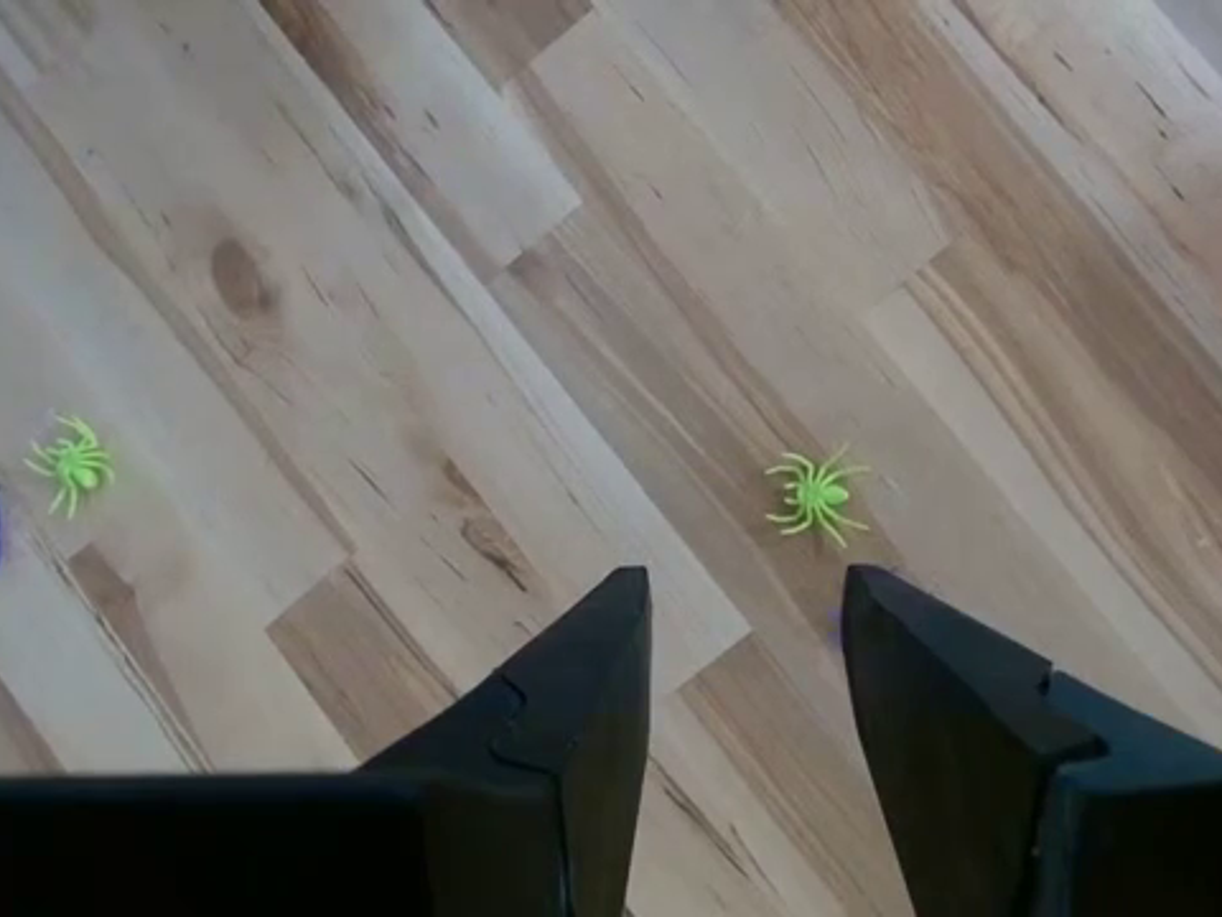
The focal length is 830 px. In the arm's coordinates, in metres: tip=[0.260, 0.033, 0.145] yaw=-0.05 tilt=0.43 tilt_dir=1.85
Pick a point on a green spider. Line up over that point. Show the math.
Green spider: at (818, 492)
Spot straight below the gripper: (784, 540)
Error right in the image: about 0.011 m
Error up in the image: about 0.016 m
Image right, in the arm's axes = (cos(yaw), sin(yaw)) = (cos(-0.05), sin(-0.05)) = (0.999, -0.050)
Image up, in the arm's axes = (-sin(yaw), cos(yaw)) = (0.050, 0.999)
Move = error right * image right + error up * image up = 0.011 * (0.999, -0.050) + 0.016 * (0.050, 0.999) = (0.012, 0.015) m
New position = tip + move = (0.260, 0.033) + (0.012, 0.015) = (0.272, 0.048) m
Distance to move = sqrt(0.012^2 + 0.015^2) = 0.019 m
Lined up already (within 0.02 m)? 0.019 < 0.02, so yes
